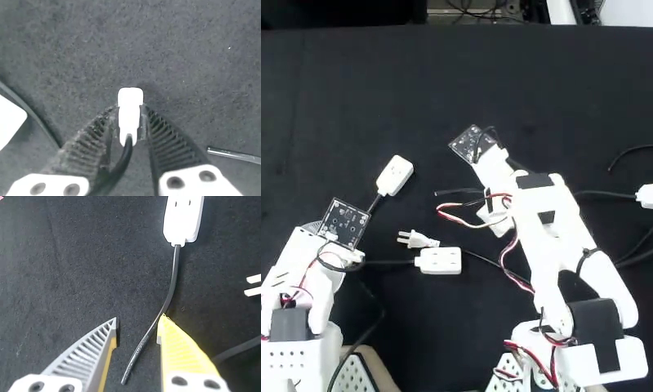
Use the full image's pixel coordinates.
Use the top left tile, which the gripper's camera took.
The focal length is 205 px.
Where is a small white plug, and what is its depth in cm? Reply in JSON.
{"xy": [130, 106], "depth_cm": 12.3}
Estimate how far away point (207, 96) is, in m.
0.143
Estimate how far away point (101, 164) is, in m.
0.086
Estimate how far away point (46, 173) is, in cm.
7.8
